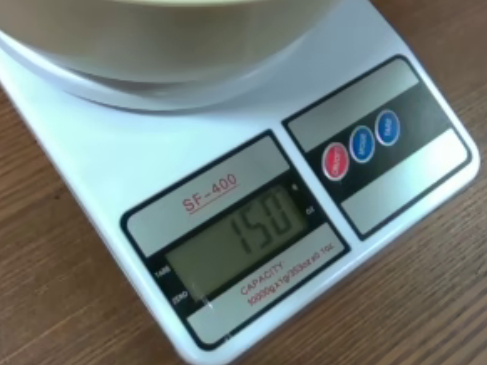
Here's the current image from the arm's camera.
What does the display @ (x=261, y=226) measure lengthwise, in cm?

5.0 centimeters

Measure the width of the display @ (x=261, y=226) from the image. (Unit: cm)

2.1 centimeters

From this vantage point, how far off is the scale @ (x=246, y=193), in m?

0.201 meters

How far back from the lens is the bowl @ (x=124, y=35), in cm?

13.6 centimeters

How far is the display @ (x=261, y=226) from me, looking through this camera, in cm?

20.0 centimeters

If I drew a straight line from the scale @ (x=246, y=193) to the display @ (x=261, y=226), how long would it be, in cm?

1.4 centimeters

